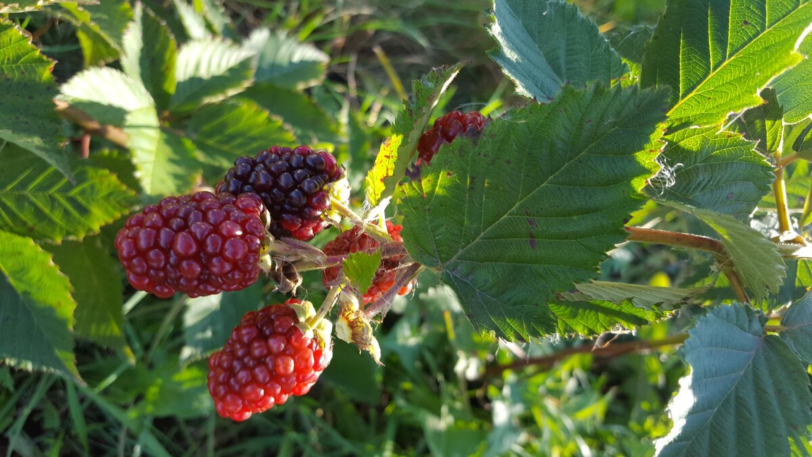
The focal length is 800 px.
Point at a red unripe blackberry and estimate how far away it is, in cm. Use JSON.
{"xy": [193, 244], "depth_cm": 12.8}
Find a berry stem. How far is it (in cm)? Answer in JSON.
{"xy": [361, 223], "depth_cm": 13.9}
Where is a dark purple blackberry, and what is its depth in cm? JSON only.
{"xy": [287, 186], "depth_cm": 13.9}
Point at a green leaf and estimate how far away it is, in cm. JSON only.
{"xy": [532, 202], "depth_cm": 13.7}
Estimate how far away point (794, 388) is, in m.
0.146
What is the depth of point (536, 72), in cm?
15.3
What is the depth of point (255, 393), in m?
0.138
